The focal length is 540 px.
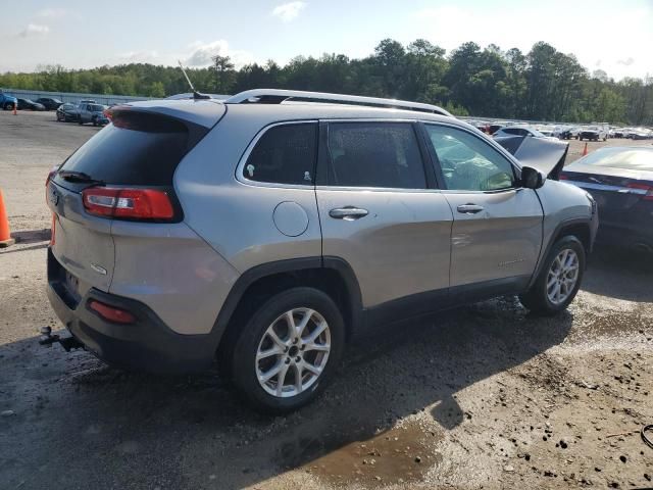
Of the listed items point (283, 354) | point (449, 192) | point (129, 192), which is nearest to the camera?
point (129, 192)

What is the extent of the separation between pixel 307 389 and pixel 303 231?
3.32ft

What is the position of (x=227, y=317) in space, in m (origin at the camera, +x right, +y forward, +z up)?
(-0.53, 2.87, -0.39)

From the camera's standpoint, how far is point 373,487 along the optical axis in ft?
8.87

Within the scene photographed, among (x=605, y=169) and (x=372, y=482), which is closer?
(x=372, y=482)

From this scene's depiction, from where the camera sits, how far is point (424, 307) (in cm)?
384

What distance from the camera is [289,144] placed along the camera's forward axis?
316 centimetres

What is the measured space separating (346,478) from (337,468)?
9 cm

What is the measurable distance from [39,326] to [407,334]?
119 inches

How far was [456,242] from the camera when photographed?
3895 millimetres

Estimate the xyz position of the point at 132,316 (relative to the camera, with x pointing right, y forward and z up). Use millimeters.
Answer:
(-965, 2664, -357)

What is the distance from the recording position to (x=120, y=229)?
8.64 feet

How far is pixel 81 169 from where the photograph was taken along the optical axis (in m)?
3.09

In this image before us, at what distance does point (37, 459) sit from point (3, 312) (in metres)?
2.26

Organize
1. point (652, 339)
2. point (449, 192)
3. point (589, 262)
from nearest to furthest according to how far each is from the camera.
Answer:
point (449, 192) < point (652, 339) < point (589, 262)

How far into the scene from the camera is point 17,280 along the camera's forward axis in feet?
17.5

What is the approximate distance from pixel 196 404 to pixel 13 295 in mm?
2648

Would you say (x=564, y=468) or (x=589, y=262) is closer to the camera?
(x=564, y=468)

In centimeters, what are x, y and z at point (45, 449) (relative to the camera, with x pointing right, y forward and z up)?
(-149, 284, -108)

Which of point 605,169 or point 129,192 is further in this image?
point 605,169

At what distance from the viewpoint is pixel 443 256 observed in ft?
12.6

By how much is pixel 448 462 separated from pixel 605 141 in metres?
78.5

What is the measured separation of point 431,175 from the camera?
3.81 m
